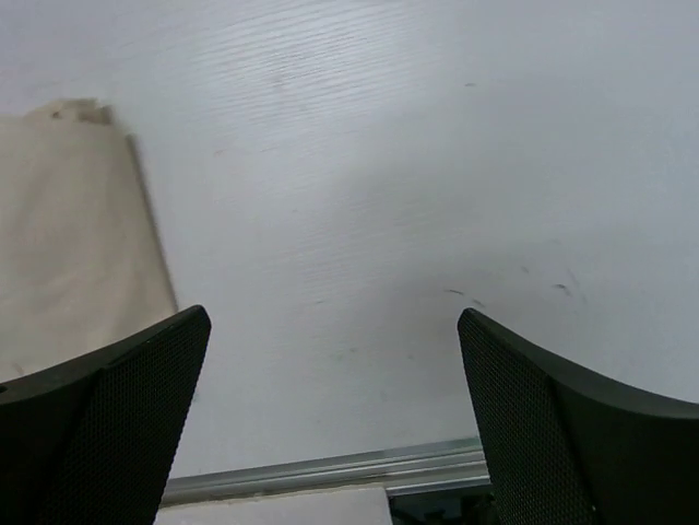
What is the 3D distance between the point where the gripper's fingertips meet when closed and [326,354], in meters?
0.24

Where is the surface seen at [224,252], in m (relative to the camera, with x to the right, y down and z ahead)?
(-0.107, -0.014, 0.365)

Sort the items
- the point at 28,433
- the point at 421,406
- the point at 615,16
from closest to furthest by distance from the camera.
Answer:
the point at 28,433 < the point at 615,16 < the point at 421,406

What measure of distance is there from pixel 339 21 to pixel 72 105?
221 mm

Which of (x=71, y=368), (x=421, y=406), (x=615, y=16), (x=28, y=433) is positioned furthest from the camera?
(x=421, y=406)

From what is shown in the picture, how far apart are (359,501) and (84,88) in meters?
0.44

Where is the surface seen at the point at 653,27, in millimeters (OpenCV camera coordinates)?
(212, -168, 295)

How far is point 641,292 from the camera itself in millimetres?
343

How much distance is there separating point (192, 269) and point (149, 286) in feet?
0.12

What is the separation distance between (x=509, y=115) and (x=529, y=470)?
28.6 centimetres

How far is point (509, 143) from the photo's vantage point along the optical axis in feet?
1.06

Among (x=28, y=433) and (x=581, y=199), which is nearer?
(x=28, y=433)

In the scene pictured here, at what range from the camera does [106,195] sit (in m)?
0.34

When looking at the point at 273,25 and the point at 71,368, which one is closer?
the point at 71,368

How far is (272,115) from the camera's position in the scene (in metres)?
0.33

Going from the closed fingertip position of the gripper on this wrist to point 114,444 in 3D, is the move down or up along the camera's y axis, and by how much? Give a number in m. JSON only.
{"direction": "down", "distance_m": 0.021}

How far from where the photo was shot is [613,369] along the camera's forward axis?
362 millimetres

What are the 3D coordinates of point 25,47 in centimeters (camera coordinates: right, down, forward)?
(-25.7, -17.5, 33.5)

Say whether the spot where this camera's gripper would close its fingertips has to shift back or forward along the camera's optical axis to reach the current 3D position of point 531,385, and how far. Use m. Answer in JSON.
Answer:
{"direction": "back", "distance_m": 0.057}

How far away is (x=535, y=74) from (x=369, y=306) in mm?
218

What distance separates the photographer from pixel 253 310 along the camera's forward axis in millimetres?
377

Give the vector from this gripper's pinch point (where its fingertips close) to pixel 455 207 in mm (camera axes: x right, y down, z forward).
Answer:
(90, -65, 189)

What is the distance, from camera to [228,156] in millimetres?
344

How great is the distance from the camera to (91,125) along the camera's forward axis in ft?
1.09

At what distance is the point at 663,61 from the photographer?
30.0 centimetres

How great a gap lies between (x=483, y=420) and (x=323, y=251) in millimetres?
248

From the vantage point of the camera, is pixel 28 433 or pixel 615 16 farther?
pixel 615 16
